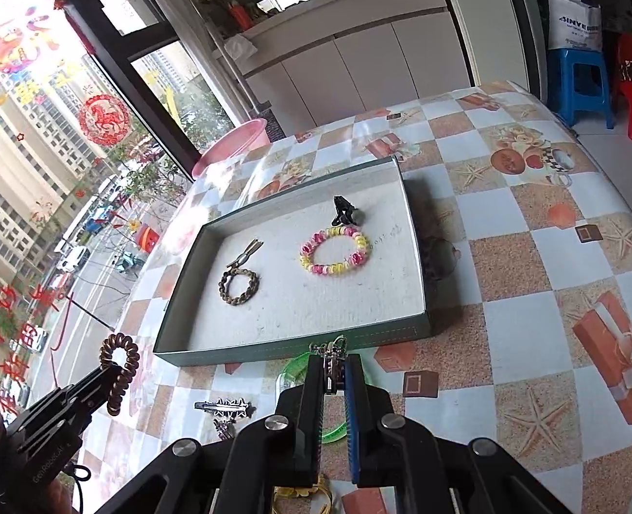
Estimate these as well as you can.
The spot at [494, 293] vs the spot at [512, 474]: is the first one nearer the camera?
no
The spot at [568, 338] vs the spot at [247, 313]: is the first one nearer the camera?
yes
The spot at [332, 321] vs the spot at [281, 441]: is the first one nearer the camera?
no
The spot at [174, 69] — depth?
123 cm
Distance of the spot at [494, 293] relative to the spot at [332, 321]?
14 cm
